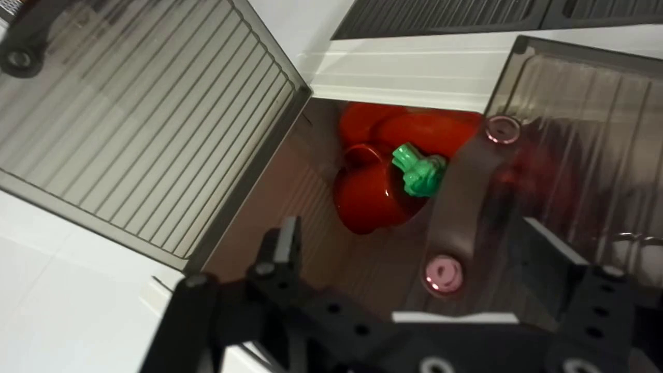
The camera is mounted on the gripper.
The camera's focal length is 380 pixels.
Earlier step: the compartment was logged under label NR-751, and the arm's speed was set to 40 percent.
Find the distance between the red cup at pixel <361, 200> and the camera. (Unit: millimeters) Just the number.

448

Estimate the distance from the camera to point <212, 36>. (Unit: millimeters) Just the number.

287

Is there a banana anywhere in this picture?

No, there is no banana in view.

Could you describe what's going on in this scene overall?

A black gripper reaches in from the bottom of the view toward an open compartment with translucent, ribbed grey panels and white surfaces around it. Inside are glossy red items, including a mug, along with a small bright green object.

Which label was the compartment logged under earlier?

Label NR-751

Estimate the camera's range to point <593, 26>. (Unit: millimeters) Just the number.

256

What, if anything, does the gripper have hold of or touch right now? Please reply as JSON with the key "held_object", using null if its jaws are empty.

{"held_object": null}

